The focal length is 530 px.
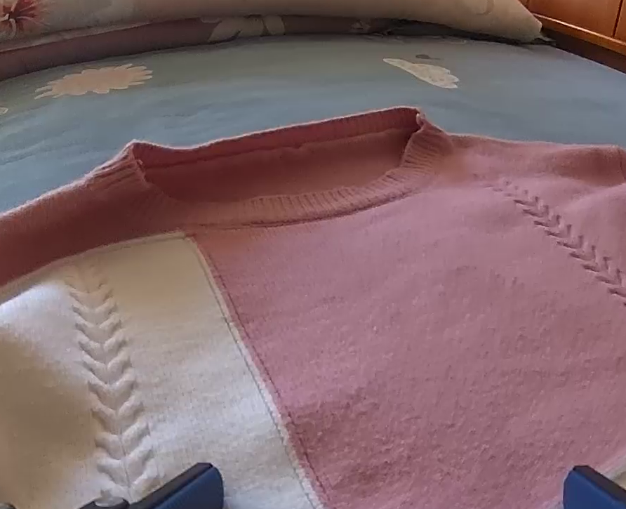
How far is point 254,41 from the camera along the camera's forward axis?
0.763 m

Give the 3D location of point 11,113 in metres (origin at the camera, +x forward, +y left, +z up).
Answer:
(0.490, 0.330, 0.165)

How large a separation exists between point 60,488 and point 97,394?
0.038 meters

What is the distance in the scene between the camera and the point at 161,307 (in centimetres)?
21.2

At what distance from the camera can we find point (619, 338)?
0.194 meters

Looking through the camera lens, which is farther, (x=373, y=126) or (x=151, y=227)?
(x=373, y=126)

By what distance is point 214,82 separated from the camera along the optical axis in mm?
540

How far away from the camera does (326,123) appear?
305mm

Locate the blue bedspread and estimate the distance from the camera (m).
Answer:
(14,152), 0.388 m

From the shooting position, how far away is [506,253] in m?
0.242

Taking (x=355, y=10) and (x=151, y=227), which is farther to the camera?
(x=355, y=10)

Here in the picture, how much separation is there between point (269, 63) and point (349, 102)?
19.4 cm

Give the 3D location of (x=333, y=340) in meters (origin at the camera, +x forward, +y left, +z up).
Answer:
(0.196, -0.008, -0.032)

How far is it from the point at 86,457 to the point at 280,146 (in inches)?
7.76

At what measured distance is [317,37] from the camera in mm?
795

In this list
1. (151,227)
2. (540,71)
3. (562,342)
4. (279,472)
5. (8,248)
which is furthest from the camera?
(540,71)

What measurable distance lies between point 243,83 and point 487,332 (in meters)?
0.419

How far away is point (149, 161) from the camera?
0.246 meters
